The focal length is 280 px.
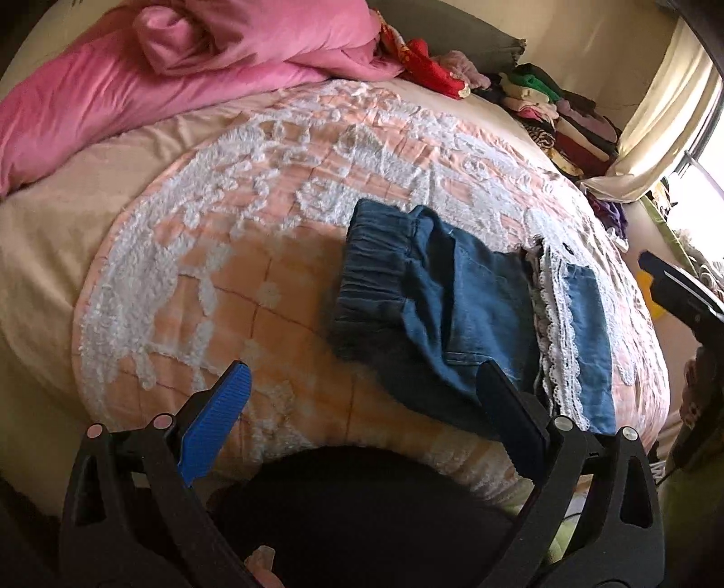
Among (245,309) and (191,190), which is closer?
(245,309)

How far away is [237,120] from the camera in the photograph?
29.5cm

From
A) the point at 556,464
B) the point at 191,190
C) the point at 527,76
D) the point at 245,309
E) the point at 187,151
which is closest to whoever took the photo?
the point at 556,464

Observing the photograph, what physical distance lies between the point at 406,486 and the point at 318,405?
79 millimetres

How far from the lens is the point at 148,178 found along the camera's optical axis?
209mm

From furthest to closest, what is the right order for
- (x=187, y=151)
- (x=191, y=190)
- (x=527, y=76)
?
1. (x=527, y=76)
2. (x=187, y=151)
3. (x=191, y=190)

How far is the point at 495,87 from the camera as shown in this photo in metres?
1.367

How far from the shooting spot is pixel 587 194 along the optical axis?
1.258m

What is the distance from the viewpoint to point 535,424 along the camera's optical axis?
0.208 feet

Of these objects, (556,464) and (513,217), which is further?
(513,217)

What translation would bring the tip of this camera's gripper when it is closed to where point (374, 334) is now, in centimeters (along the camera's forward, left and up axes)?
(2.3, -0.7, 1.0)

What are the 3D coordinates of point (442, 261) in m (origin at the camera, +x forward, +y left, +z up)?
(0.184, -0.054, 0.019)

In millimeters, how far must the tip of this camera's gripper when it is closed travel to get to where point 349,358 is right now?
51

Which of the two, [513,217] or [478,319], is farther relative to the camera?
[513,217]

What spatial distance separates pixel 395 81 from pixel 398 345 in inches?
39.04

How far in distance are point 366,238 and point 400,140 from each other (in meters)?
0.266

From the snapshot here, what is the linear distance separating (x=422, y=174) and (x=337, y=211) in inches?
6.19

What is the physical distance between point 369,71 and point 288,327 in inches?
30.51

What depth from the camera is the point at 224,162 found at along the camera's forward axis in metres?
0.252

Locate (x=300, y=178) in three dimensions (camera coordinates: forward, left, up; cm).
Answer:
(26.5, 6.3, 11.3)

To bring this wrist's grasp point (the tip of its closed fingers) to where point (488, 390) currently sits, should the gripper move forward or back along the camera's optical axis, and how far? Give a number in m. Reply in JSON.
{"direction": "back", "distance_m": 0.039}

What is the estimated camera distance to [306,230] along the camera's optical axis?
21.9cm

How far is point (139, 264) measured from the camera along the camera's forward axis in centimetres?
15.7

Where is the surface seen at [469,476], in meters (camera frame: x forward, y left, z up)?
(0.180, -0.089, -0.155)

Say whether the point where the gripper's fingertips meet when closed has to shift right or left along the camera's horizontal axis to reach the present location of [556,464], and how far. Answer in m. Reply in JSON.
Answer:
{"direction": "right", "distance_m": 0.048}

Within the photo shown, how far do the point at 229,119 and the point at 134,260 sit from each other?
0.263 metres

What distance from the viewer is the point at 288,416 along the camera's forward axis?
0.525ft
